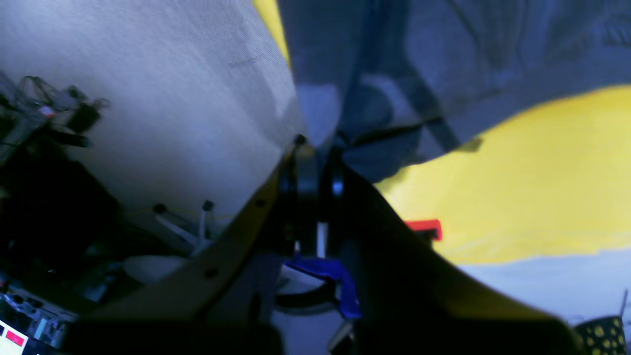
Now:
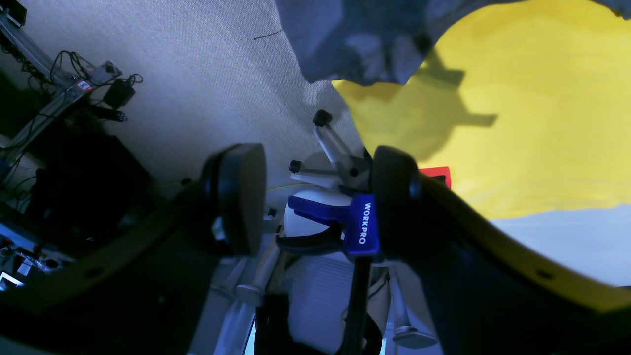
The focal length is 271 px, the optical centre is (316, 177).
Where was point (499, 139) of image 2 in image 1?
[487, 199]
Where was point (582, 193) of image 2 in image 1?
[566, 242]
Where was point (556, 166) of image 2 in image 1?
[542, 222]
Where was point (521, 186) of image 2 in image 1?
[508, 237]
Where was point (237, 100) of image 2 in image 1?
[212, 124]
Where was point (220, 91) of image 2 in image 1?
[194, 116]
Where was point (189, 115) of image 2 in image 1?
[161, 139]
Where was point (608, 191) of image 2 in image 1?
[590, 241]
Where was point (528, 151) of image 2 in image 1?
[515, 209]
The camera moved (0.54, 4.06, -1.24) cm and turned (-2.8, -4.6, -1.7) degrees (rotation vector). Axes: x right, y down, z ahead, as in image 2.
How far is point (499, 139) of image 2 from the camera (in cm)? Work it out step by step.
Same point in image 1: (487, 199)
Lens distortion: small
Without the rotation = (487, 199) rotated by (2.8, 4.6, 1.7) degrees = (518, 192)
Parallax in y = 192 - 139 = 53 px
Pixels from centre = 192 - 177 = 15 px
Depth = (focal length × move down - pixels from centre × move ahead) / parallax = (271 × 4.06 - 15 × (-1.24)) / 53 = (1100.26 - (-18.6)) / 53 = 1118.86 / 53 = 21.1 cm
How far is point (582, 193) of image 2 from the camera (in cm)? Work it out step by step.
Same point in image 1: (566, 242)
Lens distortion: small
Without the rotation = (566, 242) rotated by (2.8, 4.6, 1.7) degrees = (604, 241)
Parallax in y = 241 - 193 = 48 px
Pixels from centre = 241 - 177 = 64 px
Depth = (focal length × move down - pixels from centre × move ahead) / parallax = (271 × 4.06 - 64 × (-1.24)) / 48 = (1100.26 - (-79.36)) / 48 = 1179.62 / 48 = 24.6 cm
